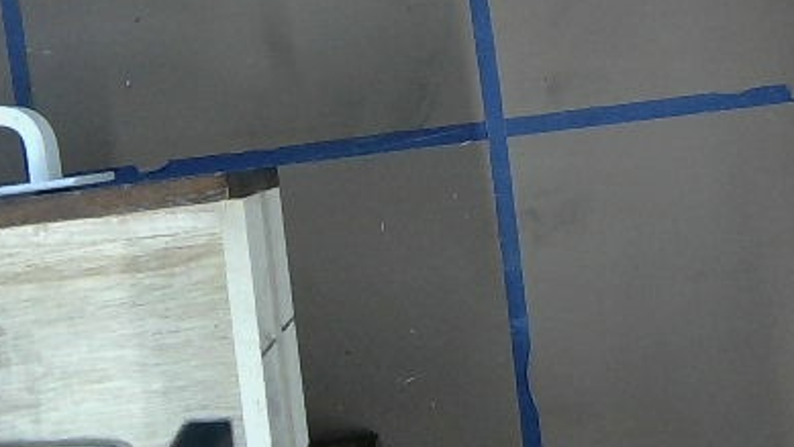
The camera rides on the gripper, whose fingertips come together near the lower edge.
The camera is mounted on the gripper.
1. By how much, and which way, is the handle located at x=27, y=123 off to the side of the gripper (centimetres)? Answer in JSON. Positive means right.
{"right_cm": -16.9}
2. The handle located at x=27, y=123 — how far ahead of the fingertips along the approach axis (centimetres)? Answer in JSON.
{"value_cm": 19.3}
